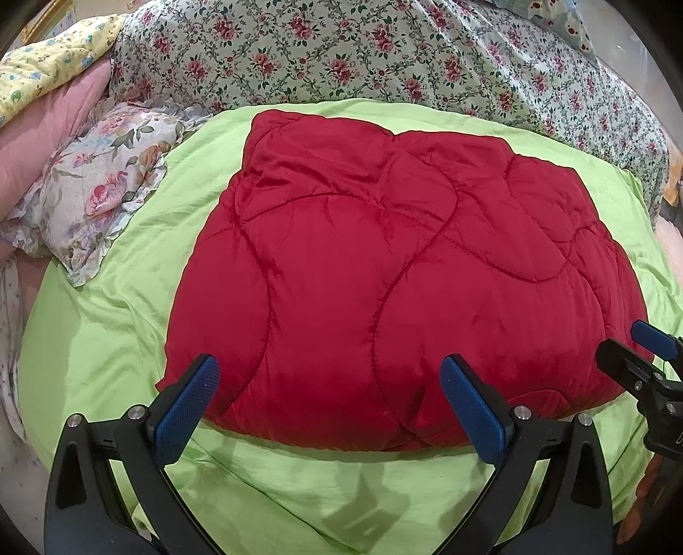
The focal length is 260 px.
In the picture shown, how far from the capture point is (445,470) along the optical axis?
16.0 centimetres

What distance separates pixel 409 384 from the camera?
0.13 m

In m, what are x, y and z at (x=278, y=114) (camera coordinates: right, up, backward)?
(-0.055, 0.177, -0.240)

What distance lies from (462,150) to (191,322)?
0.28 meters

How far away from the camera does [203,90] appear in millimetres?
398

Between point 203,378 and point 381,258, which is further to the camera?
point 381,258

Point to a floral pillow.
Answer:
[94, 192]

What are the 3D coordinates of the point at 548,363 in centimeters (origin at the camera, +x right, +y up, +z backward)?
(14.0, -5.4, -11.8)

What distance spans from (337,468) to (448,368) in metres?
0.14

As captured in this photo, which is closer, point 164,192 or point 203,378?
point 203,378

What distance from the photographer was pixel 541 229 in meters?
0.17

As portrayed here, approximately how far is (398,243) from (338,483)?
0.19 m

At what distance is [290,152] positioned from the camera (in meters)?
0.21

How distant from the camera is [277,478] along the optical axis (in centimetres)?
16.3

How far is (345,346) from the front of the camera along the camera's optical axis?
0.14 meters

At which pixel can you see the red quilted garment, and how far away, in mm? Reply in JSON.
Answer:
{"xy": [384, 265], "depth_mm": 151}

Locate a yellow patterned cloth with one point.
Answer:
(51, 73)

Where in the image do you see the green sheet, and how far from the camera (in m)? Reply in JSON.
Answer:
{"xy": [107, 342], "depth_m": 0.226}

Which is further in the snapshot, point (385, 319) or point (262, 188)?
point (262, 188)

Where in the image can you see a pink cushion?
(47,141)

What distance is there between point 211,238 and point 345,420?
0.504 feet

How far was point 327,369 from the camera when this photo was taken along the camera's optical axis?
13.3cm
